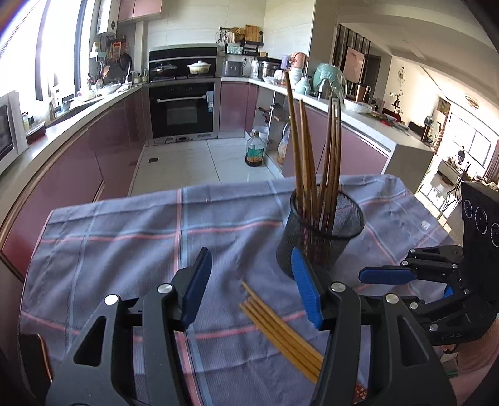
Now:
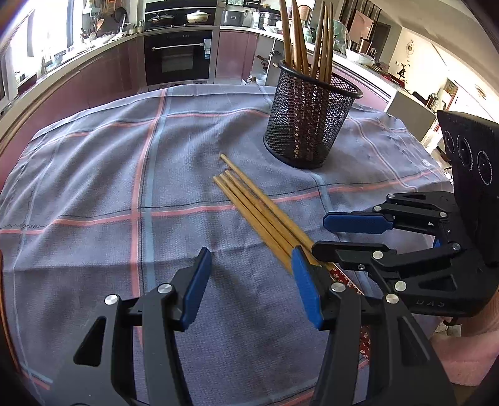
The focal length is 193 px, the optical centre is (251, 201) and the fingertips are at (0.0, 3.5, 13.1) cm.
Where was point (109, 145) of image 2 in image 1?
[138, 261]
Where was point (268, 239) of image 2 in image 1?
[283, 349]
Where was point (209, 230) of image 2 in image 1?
[241, 347]
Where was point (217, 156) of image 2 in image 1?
[239, 283]
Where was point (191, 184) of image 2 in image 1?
[222, 311]
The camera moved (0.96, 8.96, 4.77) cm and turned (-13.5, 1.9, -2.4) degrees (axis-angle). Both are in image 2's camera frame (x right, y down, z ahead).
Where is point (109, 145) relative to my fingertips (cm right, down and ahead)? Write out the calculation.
Same point in image 1: (138, 261)
Lens distortion: too large to triangulate
Depth by eye: about 17.5 cm
Right of the camera: about -16.7 cm
Down from the camera: about -6.7 cm
From the fingertips = (right, down, depth) - fingertips = (-16.7, -6.7, 17.5) - (0.0, 3.5, 13.1) = (-16.7, -10.2, 4.4) cm
Between the fingers? no
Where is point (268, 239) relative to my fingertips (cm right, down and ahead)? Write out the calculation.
Same point in image 1: (283, 349)
Lens distortion: too large to triangulate
Depth by eye: about 14.4 cm
Right of the camera = (x - centre x) * depth / focal length = (268 - 251) * 14.4 / 193 = 1.3 cm
Down from the camera = (y - centre y) * depth / focal length = (239 - 201) * 14.4 / 193 = 2.8 cm
From the fingertips = (right, down, depth) - fingertips = (1.3, 2.8, 14.4) - (0.0, 3.5, 13.1) = (1.3, -0.7, 1.3) cm
Between the fingers? maybe
